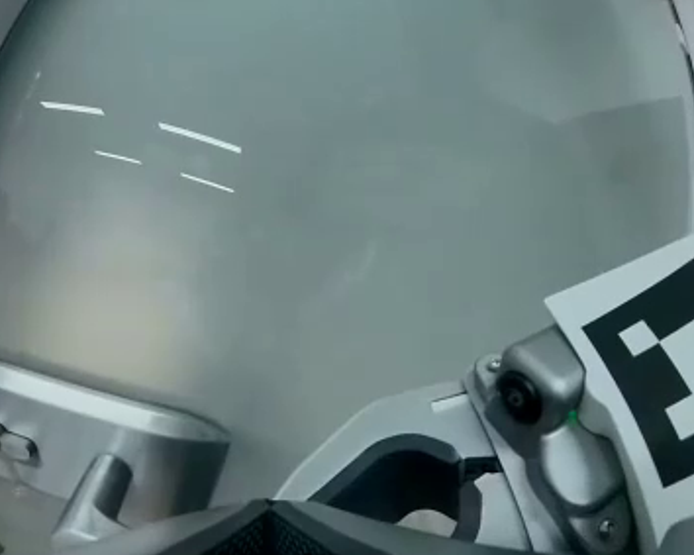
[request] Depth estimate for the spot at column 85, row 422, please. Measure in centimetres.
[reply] 8.9 cm
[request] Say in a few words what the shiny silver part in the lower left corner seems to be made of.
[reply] Metal, by its look
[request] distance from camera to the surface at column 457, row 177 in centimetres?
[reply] 18.2 cm
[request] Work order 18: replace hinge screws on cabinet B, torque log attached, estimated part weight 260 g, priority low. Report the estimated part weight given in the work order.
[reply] The estimated part weight is 260 g.
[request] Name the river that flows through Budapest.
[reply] The Danube flows through Budapest.
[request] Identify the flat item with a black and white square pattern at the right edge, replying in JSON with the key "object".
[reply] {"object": "fiducial marker"}
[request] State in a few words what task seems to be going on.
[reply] Unclear; gripper near a silver fixture
